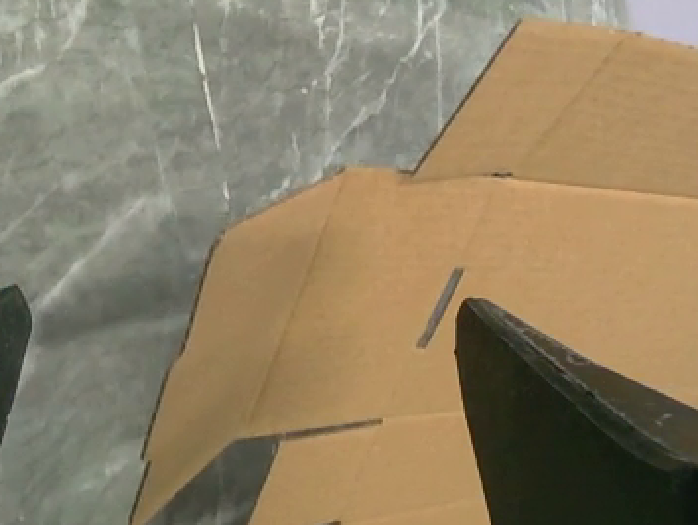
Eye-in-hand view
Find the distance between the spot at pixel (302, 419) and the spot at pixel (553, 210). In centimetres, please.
9.4 cm.
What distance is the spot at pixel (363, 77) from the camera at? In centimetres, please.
45.3 cm.
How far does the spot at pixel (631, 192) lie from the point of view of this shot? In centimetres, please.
24.0 cm.
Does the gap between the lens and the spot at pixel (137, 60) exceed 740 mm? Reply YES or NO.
NO.
